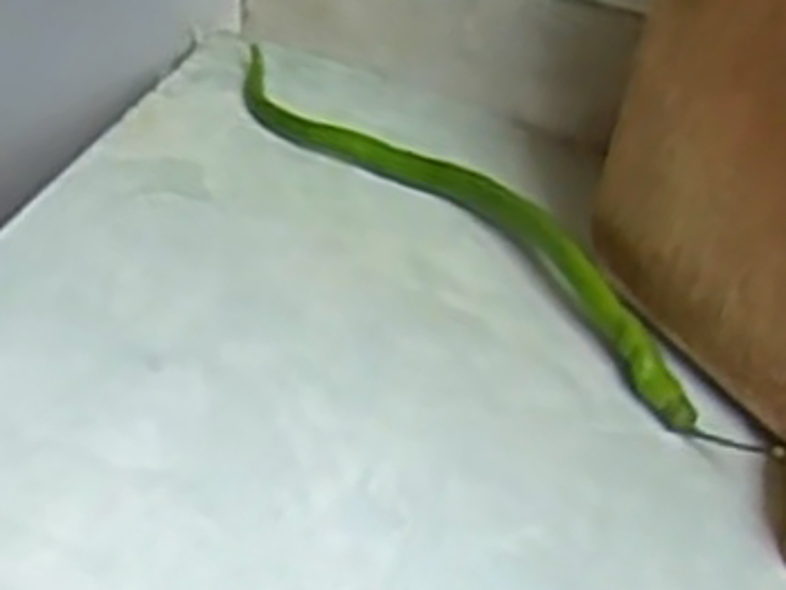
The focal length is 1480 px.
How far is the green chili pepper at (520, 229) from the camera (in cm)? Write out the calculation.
Edge pixels: (243, 73), (696, 411)
Actual size: about 23.1 cm
Apparent size = sqrt((696 - 243)^2 + (411 - 73)^2) = 565 px
Distance from the camera = focal length * actual size / apparent size = 1480 * 23.1 / 565 = 60.5 cm
